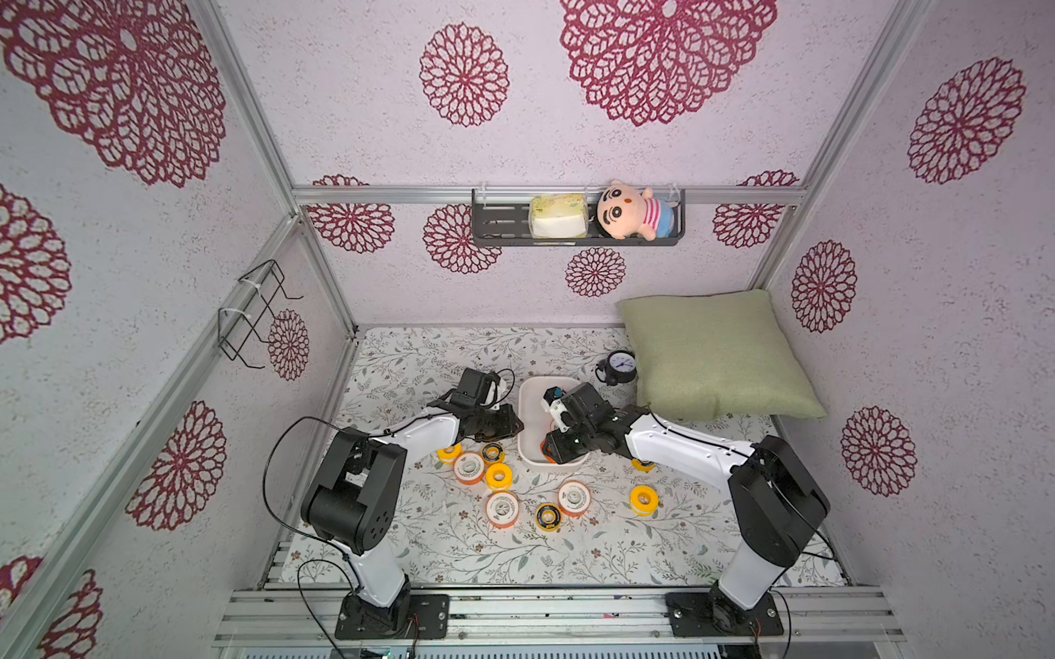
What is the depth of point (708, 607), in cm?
75.1
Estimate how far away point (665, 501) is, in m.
0.902
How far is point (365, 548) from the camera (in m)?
0.481
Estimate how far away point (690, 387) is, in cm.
95.6
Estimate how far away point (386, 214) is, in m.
1.008
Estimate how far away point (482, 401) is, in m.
0.791
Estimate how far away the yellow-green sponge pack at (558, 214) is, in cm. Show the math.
Physical span ≈ 13.8 cm
Endpoints: (527, 214), (589, 214)
Span in pixels = 589 - 527 = 62 px
Focal length ≈ 410 px
Distance from the camera = focal length * physical span / span in pixels = 410 * 13.8 / 62 = 91.3 cm
